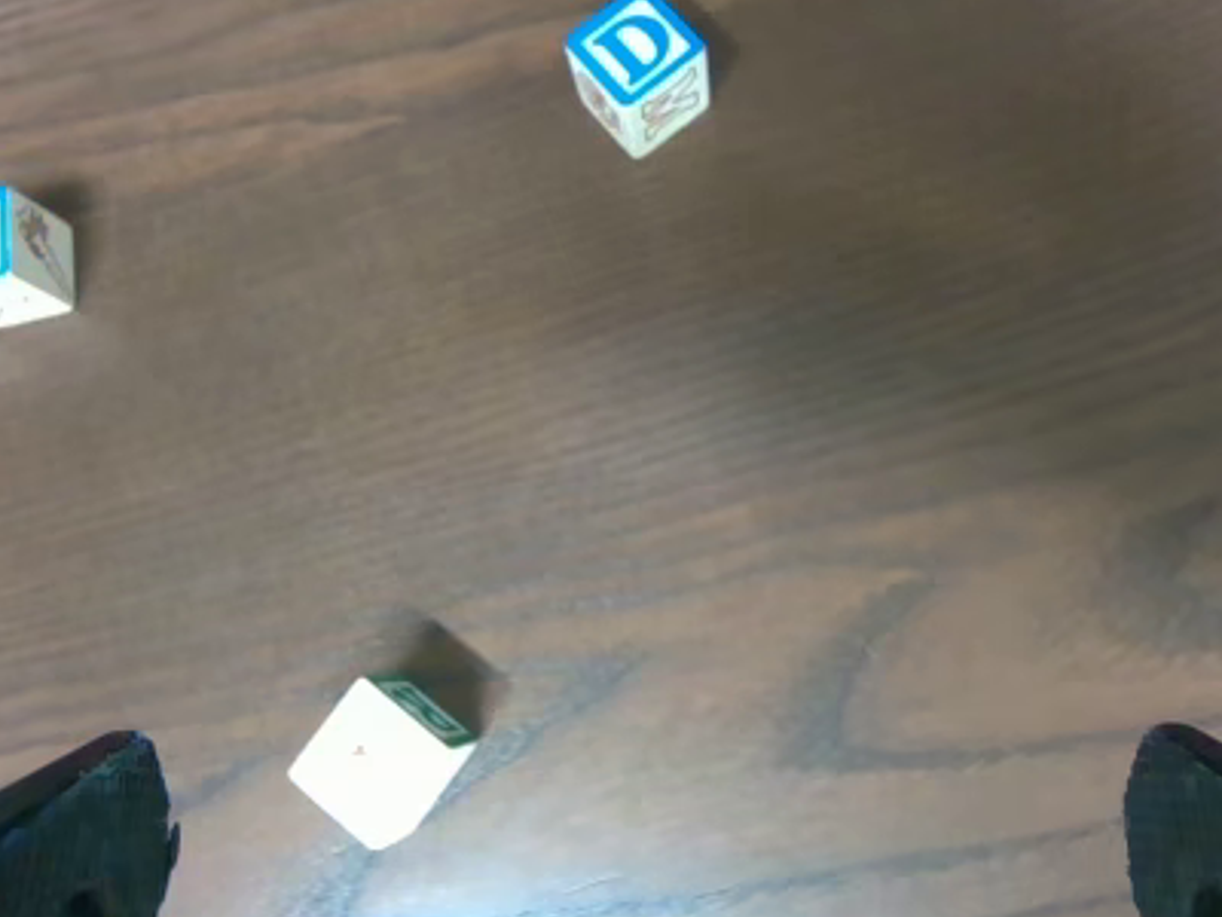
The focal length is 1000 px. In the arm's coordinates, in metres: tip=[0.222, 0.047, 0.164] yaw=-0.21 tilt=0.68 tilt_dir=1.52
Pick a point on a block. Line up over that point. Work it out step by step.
Block: at (636, 53)
Going straight down, the gripper lands at: (716, 733)
Gap right in the image ≈ -0.018 m
Gap up in the image ≈ 0.182 m
Image right, in the arm's axes = (cos(yaw), sin(yaw)) = (cos(-0.21), sin(-0.21)) = (0.978, -0.208)
Image up, in the arm's axes = (-sin(yaw), cos(yaw)) = (0.208, 0.978)
Move = gap right * image right + gap up * image up = -0.018 * (0.978, -0.208) + 0.182 * (0.208, 0.978) = (0.020, 0.182) m
New position = tip + move = (0.222, 0.047) + (0.020, 0.182) = (0.242, 0.229) m
Distance to move = sqrt(0.020^2 + 0.182^2) = 0.183 m
Lined up before moving (within 0.02 m)? 0.183 >= 0.02, so no
